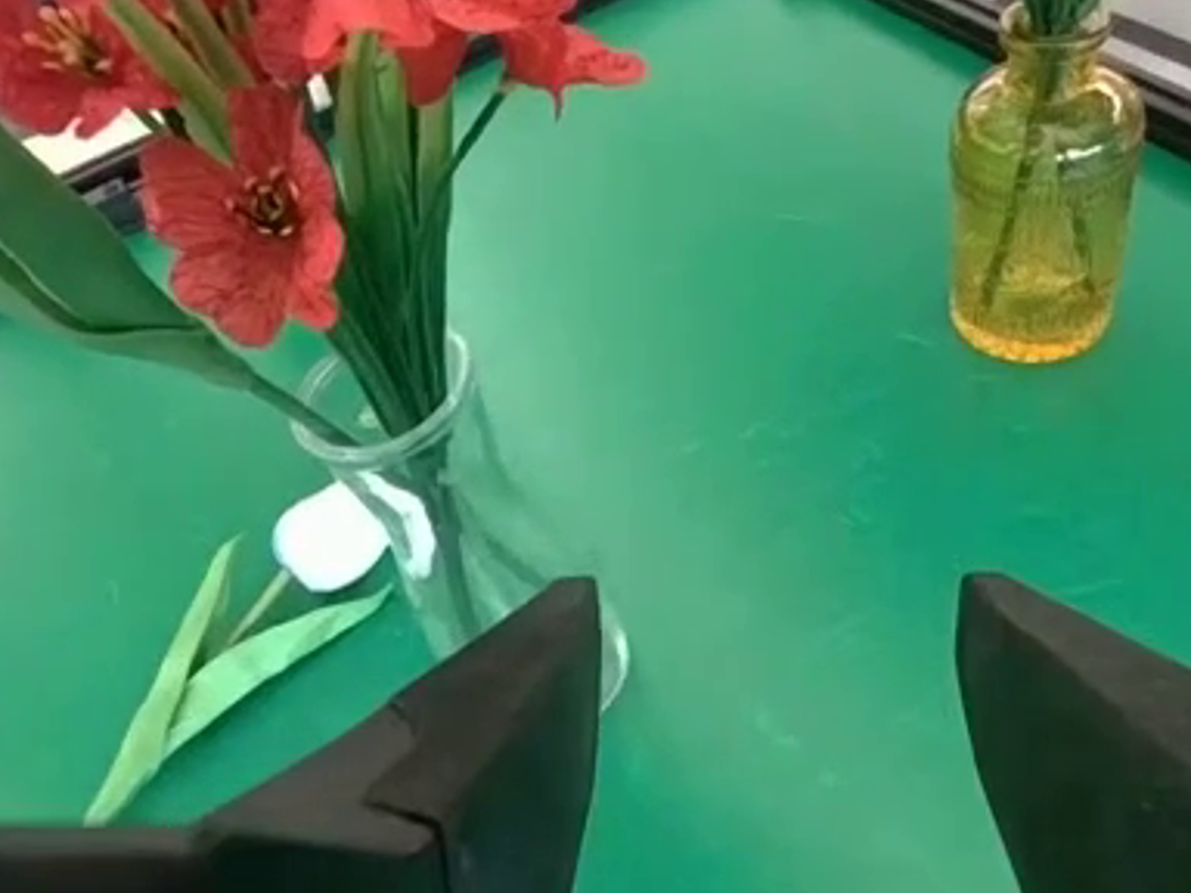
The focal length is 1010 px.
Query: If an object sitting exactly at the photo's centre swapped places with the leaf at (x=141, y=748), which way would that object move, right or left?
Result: left
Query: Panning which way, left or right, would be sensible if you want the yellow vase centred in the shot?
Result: right
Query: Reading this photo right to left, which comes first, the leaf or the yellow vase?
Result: the yellow vase
